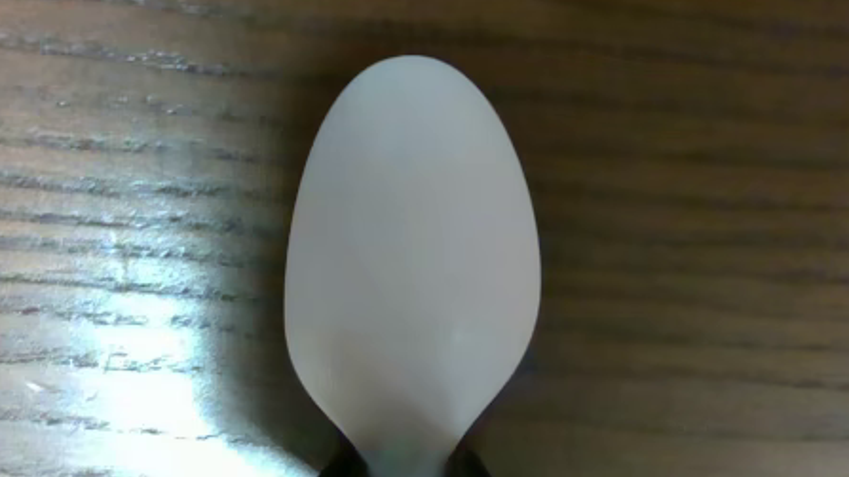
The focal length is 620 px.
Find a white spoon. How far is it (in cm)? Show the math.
Location: (415, 244)
Edges: (287, 337), (528, 337)
Apparent size = 528 - 287 = 241 px
Actual size ~ 3.3 cm
Distance from the camera = focal length * actual size / apparent size = 620 * 3.3 / 241 = 8.5 cm
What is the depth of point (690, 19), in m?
0.075
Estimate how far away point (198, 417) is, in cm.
9.3
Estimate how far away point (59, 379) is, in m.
0.091
